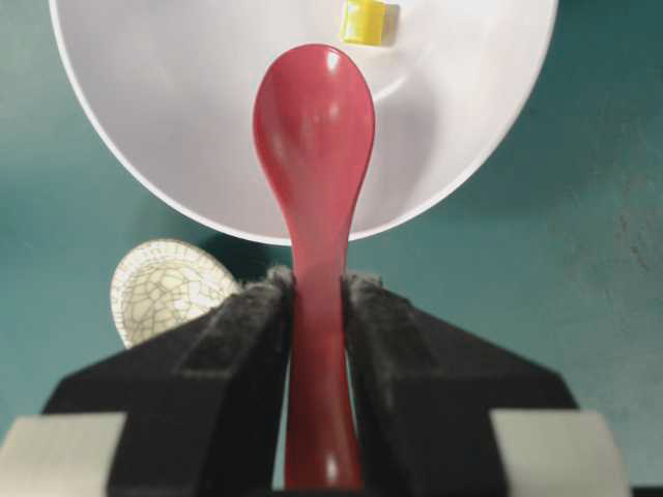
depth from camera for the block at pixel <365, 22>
8.9 inches

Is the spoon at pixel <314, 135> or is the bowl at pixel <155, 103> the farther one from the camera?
The bowl

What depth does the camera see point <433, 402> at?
3.2 inches

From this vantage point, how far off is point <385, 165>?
9.0 inches

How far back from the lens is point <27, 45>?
11.2 inches

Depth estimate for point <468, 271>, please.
10.6 inches

